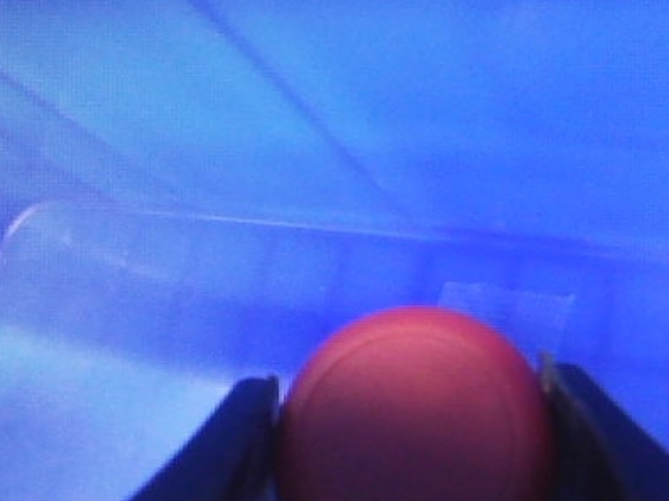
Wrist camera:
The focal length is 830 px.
In terms of distance from the camera, does the point at (382, 338) exceed the point at (293, 113)? Reply YES or NO.
Answer:
NO
Could you estimate how far the point at (590, 135) is from the camera? Report lengths in meters. No need to be exact.
Answer:
0.14 meters
Distance of the point at (53, 68) from the lens? Report lengths in meters. No need to be exact.
Answer:
0.17 meters
Which sits further from the lens, the point at (524, 287) or the point at (304, 95)?
Answer:
the point at (524, 287)
How far is the point at (524, 287) located from the point at (627, 390)? Report lengths in meters. No need to be exact.
Answer:
0.03 meters
Please report the distance between the lens and the point at (627, 390). Report lengths in meters. No need to be exact.
Answer:
0.18 meters
I'd like to know the distance between the point at (382, 338) and the point at (304, 95). Report lengths in meters. No need to be exact.
Answer:
0.06 meters
